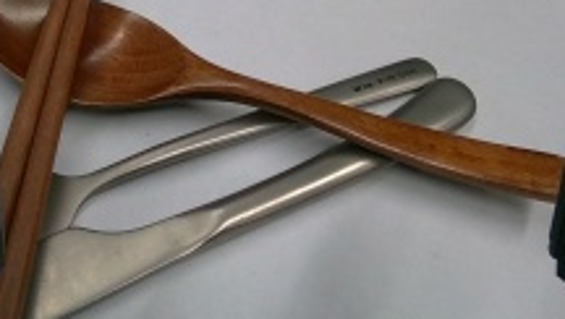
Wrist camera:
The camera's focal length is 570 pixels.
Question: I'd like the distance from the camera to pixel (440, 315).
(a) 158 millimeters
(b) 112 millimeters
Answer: (a) 158 millimeters

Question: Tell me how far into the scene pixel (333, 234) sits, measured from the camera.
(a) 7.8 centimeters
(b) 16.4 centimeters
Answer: (b) 16.4 centimeters

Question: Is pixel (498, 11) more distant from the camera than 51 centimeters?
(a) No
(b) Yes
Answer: (a) No

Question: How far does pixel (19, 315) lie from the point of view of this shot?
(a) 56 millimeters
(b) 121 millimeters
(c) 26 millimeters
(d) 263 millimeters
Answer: (b) 121 millimeters

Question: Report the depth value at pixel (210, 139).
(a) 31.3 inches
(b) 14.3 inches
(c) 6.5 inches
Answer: (c) 6.5 inches

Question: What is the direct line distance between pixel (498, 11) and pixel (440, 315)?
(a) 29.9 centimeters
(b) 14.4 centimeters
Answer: (b) 14.4 centimeters

